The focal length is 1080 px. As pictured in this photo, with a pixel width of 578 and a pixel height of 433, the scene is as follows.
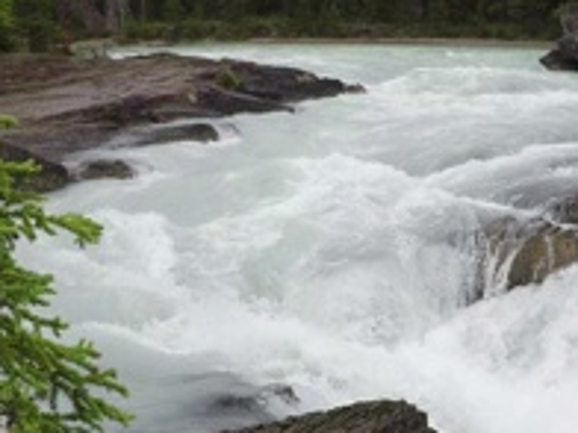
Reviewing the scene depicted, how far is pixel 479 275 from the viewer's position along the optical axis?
818 inches

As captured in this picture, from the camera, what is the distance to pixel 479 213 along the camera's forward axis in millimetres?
22304

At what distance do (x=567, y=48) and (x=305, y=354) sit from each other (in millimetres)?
45099

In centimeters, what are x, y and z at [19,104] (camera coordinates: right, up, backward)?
(-916, 376, -3702)

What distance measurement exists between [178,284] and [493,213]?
21.7 ft

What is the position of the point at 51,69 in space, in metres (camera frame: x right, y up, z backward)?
(-9.44, 5.81, -43.45)

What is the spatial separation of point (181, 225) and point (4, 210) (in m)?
18.3

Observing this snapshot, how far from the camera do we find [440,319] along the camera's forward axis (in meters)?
20.0

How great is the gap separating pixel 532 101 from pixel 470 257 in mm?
18845

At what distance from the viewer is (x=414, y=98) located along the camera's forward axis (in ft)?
131

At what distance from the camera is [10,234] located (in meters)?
5.77

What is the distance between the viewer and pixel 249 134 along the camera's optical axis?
108 feet

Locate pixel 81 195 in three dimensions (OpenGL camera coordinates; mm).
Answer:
(-5126, 480, -26725)

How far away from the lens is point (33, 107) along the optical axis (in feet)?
117

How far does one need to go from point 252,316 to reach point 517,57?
48.2m

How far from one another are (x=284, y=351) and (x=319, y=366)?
2.57 ft

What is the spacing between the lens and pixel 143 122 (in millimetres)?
33940

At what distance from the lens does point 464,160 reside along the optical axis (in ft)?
89.9
